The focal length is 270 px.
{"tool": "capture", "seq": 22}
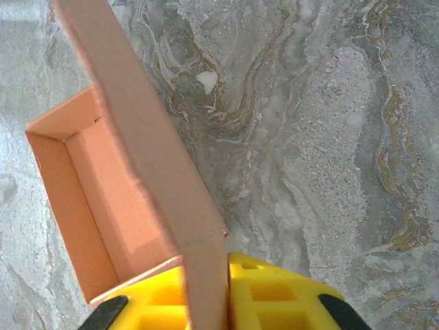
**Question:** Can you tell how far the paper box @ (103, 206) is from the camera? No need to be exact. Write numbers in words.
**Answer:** Two hundred twenty-seven millimetres.

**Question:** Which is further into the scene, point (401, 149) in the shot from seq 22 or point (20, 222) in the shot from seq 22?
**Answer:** Point (20, 222) in the shot from seq 22.

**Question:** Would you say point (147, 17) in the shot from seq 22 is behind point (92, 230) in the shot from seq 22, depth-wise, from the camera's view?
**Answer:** Yes.

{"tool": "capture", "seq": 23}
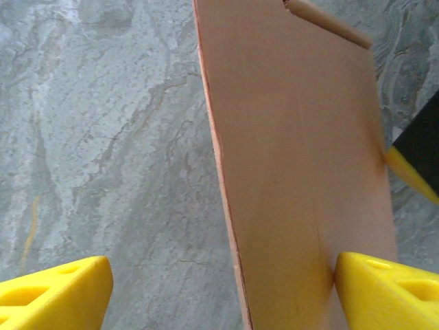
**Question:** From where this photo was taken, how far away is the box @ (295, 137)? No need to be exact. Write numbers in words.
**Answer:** Ninety-two millimetres.

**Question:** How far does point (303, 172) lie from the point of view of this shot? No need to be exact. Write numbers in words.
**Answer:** Ninety-three millimetres.

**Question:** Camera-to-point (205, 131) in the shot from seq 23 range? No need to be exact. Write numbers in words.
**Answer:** One hundred sixty-five millimetres.

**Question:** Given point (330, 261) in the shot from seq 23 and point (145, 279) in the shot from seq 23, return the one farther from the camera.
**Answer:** Point (145, 279) in the shot from seq 23.

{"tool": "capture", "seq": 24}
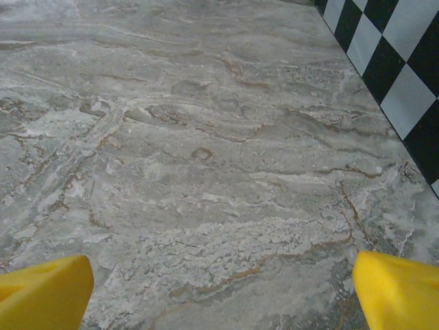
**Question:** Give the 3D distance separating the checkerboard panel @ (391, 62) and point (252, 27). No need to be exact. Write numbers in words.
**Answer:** One hundred fifty-eight millimetres.

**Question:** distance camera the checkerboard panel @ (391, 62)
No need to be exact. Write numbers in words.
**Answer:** Two hundred seven millimetres.

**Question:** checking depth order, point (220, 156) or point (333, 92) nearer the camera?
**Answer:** Point (220, 156).

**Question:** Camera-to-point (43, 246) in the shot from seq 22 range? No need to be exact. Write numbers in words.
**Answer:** Two hundred thirty-five millimetres.

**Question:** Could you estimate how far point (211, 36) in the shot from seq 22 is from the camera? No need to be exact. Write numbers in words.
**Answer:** Two hundred forty-seven millimetres.

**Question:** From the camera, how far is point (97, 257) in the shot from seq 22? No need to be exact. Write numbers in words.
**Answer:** Two hundred eleven millimetres.

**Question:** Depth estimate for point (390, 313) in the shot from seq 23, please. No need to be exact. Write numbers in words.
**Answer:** Sixty-five millimetres.

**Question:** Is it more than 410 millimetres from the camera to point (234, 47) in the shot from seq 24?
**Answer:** No.

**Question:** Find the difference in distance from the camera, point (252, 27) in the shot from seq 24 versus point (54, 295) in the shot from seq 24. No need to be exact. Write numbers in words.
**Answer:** Two hundred thirty-one millimetres.

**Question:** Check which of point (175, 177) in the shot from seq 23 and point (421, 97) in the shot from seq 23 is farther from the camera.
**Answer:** Point (421, 97) in the shot from seq 23.

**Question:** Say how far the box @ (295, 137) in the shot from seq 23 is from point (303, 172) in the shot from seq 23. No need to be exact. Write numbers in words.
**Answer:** Twelve millimetres.

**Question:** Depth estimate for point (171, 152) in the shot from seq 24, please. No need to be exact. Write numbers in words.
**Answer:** One hundred ninety-five millimetres.

